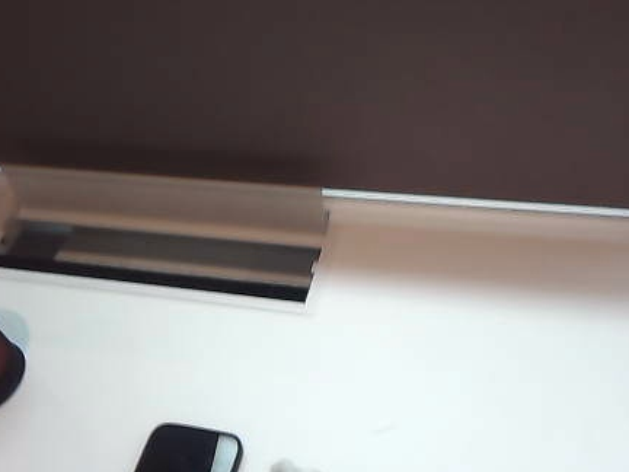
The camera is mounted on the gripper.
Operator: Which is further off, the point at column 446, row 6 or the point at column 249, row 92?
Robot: the point at column 249, row 92
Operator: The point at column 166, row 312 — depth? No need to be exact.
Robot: roughly 64 centimetres
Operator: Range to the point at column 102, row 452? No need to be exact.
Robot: roughly 55 centimetres
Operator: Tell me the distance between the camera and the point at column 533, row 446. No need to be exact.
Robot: roughly 51 centimetres
